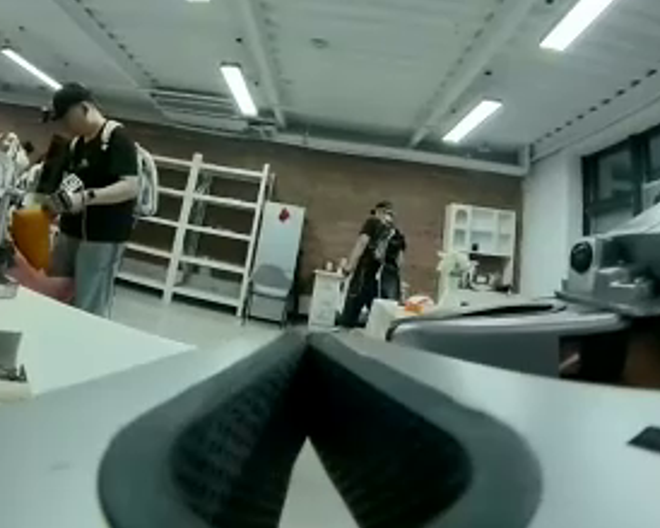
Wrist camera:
What is the distance between the camera and the surface at (422, 30), in feet? Roughly is fine.
Answer:
8ft.
Identify the one closer to the camera: the surface at (632, 75) or the surface at (526, 244).
Answer:
The surface at (632, 75).
checking depth order, the surface at (516, 85) or the surface at (145, 68) nearer the camera?
Answer:
The surface at (516, 85).
At what distance from the camera does the surface at (275, 266) appear, in feet? Roughly is fine.
Answer:
15ft.
In this picture, how far from the camera is the surface at (80, 59), in feet? Roughly is fine.
Answer:
12ft.
